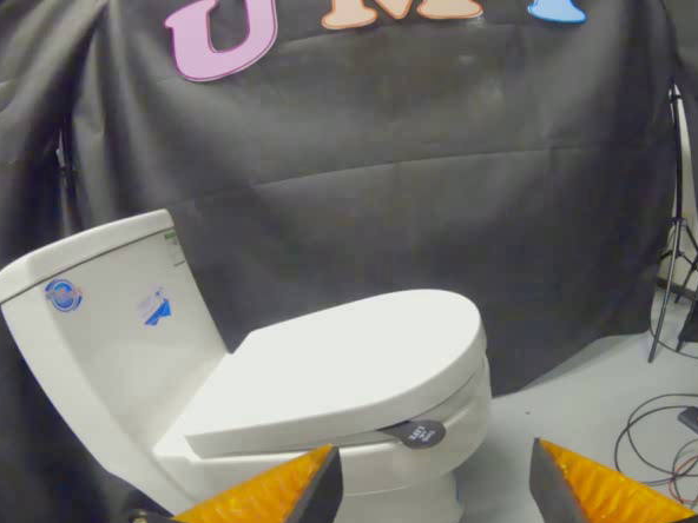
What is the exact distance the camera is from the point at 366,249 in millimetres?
860

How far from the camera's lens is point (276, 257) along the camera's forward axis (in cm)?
89.6

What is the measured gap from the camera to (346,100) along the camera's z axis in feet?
2.531

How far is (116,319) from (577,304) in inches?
39.67

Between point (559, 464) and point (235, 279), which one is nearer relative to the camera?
point (559, 464)

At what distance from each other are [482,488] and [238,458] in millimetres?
577

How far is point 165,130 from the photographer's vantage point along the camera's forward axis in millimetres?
831

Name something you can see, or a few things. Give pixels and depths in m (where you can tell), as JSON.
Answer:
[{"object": "white lid", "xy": [342, 369]}, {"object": "light-stand tripod", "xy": [696, 263], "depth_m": 0.874}, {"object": "white toilet", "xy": [395, 481]}]

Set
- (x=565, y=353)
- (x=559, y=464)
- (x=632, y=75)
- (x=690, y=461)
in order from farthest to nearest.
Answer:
(x=565, y=353) → (x=632, y=75) → (x=690, y=461) → (x=559, y=464)

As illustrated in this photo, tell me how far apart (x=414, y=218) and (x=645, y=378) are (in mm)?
830

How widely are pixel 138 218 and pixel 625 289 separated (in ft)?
3.907

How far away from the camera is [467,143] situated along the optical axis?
0.763 metres

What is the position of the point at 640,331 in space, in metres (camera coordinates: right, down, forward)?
(0.978, 0.253, 1.017)

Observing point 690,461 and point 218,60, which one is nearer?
point 690,461

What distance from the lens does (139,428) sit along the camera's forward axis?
0.400 m

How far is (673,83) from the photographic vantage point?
64.9 cm

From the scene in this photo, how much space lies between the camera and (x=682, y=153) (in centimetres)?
75.3

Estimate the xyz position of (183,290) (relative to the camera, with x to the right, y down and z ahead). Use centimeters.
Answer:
(-27.3, 4.5, 59.1)
